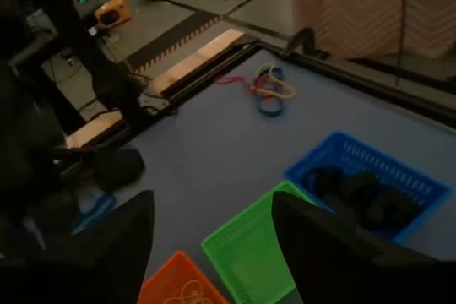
Q: In its own camera frame, must the tool tip rise or drop to point straight at the orange basket located at (177,285)? Reply in plain English.
A: To line up on the orange basket located at (177,285), the camera view shows the gripper should go down.
Q: In its own camera frame, must the tool tip rise or drop to point straight at the green basket located at (241,249)? Reply in plain English.
A: To line up on the green basket located at (241,249), the camera view shows the gripper should go down.
Q: Distance from the jaw tips to the green basket located at (241,249) along the approach axis? Round it. Reply in plain English.
A: The axial distance from the jaws to the green basket located at (241,249) is 9 in.
Q: How far forward of the tool tip is the blue basket located at (343,152), along the tool axis? Round it. Reply in plain English.
A: The axial distance from the jaws to the blue basket located at (343,152) is 12 in.
Q: Identify whether the blue basket located at (343,152) is left or right of the gripper in the image. Reply in plain English.
A: For alignment with the blue basket located at (343,152), the direction of travel is right.
